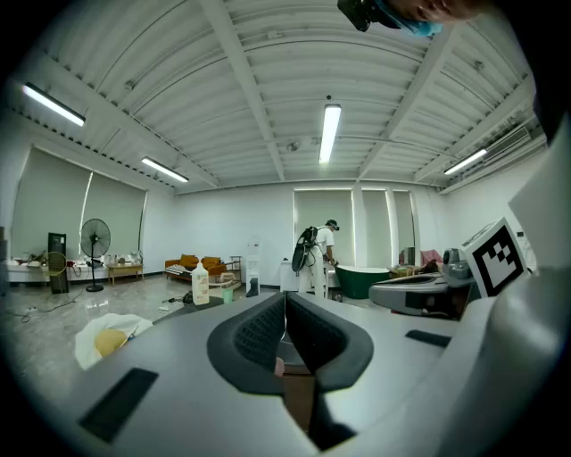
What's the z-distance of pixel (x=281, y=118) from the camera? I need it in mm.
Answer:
Somewhere near 1742 mm.
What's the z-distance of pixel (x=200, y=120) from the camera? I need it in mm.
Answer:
Somewhere near 1592 mm.
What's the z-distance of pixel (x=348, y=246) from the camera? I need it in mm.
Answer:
Somewhere near 3441 mm.
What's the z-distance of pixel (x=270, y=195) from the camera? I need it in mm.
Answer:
Somewhere near 3722 mm.
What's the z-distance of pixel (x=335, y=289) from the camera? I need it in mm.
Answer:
Somewhere near 3041 mm.
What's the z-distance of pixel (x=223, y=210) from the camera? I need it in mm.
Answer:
Somewhere near 3790 mm.
